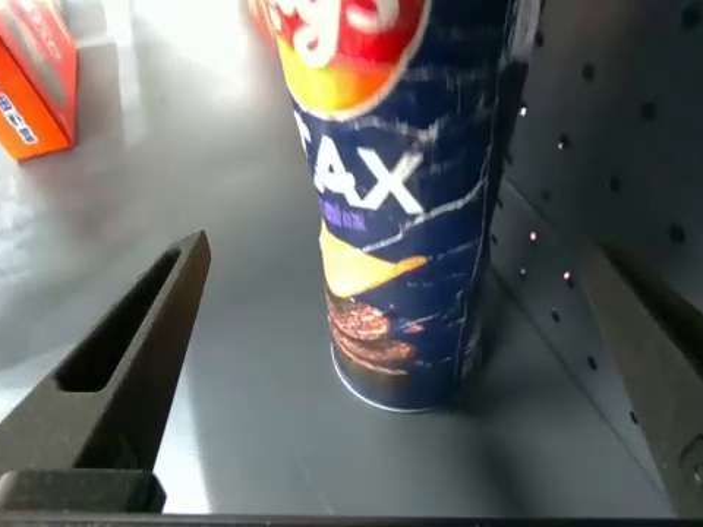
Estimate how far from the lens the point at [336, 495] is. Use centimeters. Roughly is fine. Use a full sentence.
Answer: The point at [336, 495] has a depth from the camera of 19 cm.
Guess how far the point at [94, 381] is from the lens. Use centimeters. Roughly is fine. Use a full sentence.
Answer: By my estimate, the point at [94, 381] is 8 cm from the camera.
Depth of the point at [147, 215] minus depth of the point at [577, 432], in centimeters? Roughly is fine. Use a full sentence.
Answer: Along the optical axis, the point at [147, 215] is offset behind the point at [577, 432] by 11 cm.
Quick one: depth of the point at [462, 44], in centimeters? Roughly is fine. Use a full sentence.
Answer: Looking through the camera, the point at [462, 44] is about 9 cm away.
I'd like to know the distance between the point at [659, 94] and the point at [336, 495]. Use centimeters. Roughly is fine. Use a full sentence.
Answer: The actual distance between the point at [659, 94] and the point at [336, 495] is close to 17 cm.
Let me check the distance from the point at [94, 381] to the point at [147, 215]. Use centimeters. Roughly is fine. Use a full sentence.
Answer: From the point at [94, 381] to the point at [147, 215] it is 24 cm.
